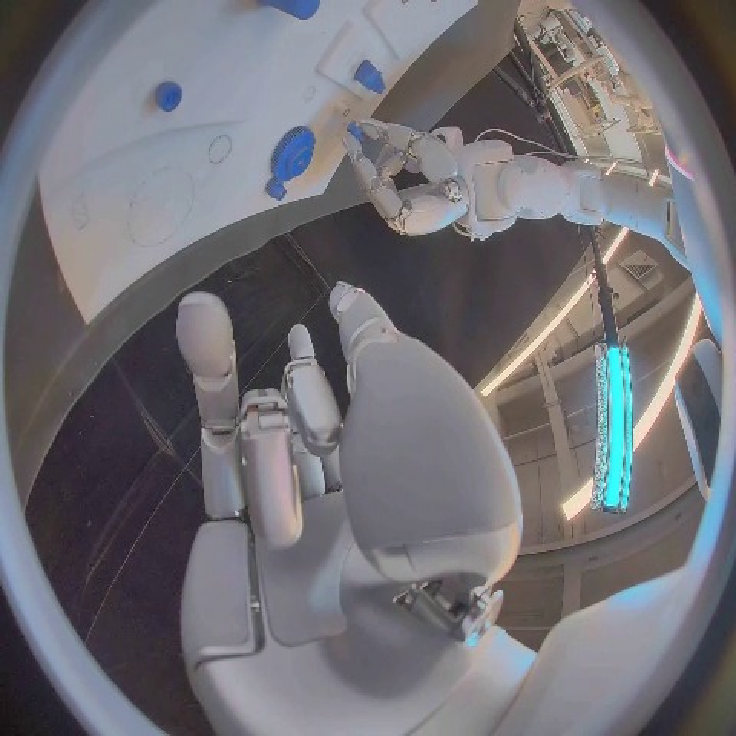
For the log: distance between the point at [469, 316] and the point at [514, 425]? Give it in centimetres.
=> ~222.4 cm.
What depth would a depth sensor at the camera report for the point at [285, 239]? Give it in centimetres.
=> ~90.1 cm.
What's the front-to-back distance from the point at [276, 221] to the point at [514, 425], relative to the camera? Give it in centimetres.
=> ~204.3 cm.
So how far away from us is the point at [469, 316] in this picture? Give it in centimetres.
=> ~99.5 cm.
How much depth separates the point at [246, 302] from the point at [454, 307]? Give it in centimetres.
=> ~24.1 cm.
